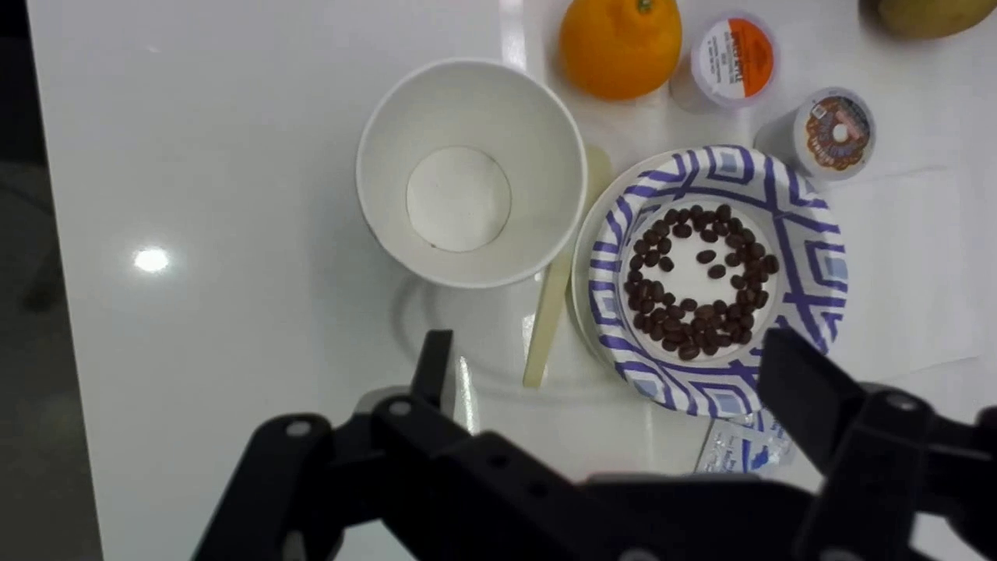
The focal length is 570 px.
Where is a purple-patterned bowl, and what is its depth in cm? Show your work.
Position in the image: (814, 253)
Endpoints: (667, 407), (753, 149)
Apparent span = √((753 − 667)² + (407 − 149)²) = 272 px
Real span ≈ 15.0 cm
Distance from the camera = focal length × real span ÷ apparent span = 570 × 15.0 ÷ 272 = 31.4 cm
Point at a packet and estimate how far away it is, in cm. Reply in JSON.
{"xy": [740, 447], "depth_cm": 35.9}
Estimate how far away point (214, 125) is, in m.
0.308
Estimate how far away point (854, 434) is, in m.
0.098
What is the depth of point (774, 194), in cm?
32.6
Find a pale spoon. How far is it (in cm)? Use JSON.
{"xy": [547, 327], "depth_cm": 33.9}
